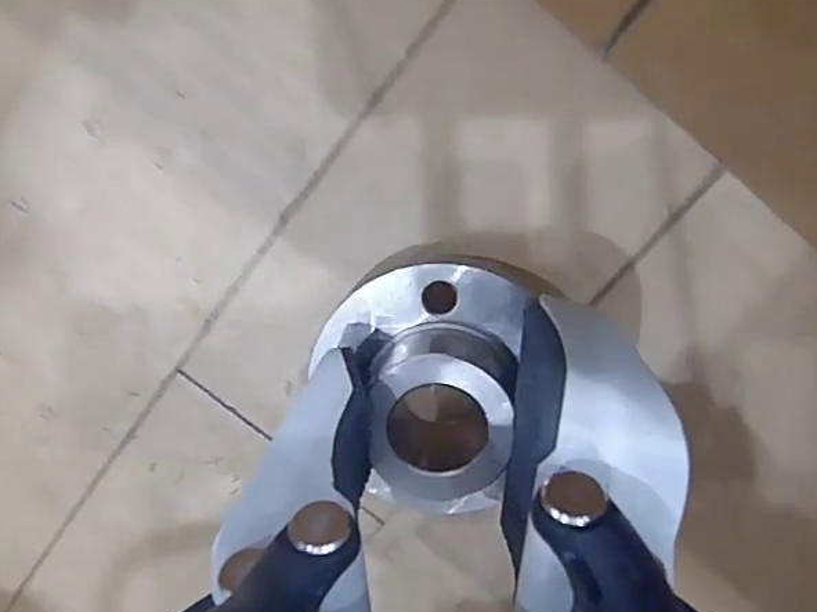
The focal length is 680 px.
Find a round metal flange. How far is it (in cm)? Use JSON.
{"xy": [436, 419], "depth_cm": 13.0}
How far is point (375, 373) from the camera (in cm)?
12.3
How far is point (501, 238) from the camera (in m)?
0.143
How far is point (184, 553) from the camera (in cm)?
16.8
